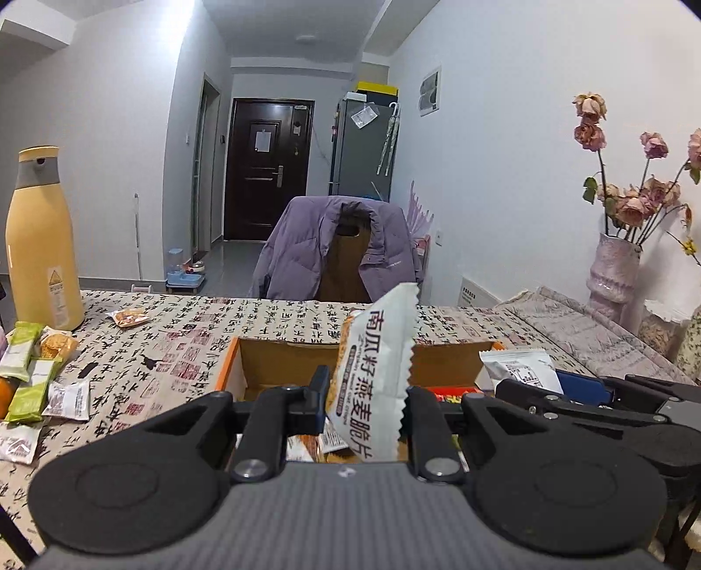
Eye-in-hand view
Is it the case that the white snack packet seen at <375, 377> is closer to the camera than the patterned tablecloth seen at <175, 346>?
Answer: Yep.
Tell me the distance from the camera to the orange cardboard box seen at <228, 368>. Measure in cm. Roughly is fine.
Answer: 29 cm.
Depth comparison between the purple jacket seen at <301, 245> and pixel <417, 94>: which is farther?
Answer: Pixel <417, 94>.
Work out how much farther pixel <388, 104> lies from the camera than pixel <79, 252> does. Measure in cm. Roughly is fine.
Answer: 57 cm.
Give the depth of pixel <261, 18> relative to the camera. Measure in cm. Roughly is fine.
Answer: 244 cm.
What's the camera depth reading for pixel <185, 345> in cm? Roughly is fine.
Answer: 44 cm.
